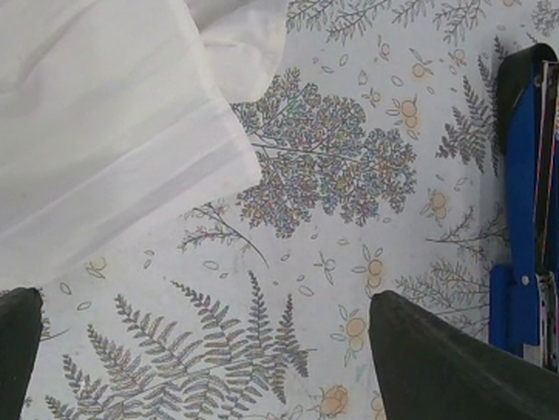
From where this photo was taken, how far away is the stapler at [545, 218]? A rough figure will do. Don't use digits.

Fifteen inches

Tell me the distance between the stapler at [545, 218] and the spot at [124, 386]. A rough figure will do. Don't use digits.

Eleven inches

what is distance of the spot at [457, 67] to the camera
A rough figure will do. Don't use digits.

Fifteen inches

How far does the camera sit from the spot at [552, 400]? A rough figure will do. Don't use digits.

Three inches

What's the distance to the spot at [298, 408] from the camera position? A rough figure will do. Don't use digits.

Thirteen inches

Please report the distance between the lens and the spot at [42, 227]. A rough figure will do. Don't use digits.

Nine inches

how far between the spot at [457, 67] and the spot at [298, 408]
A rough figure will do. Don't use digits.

Nine inches

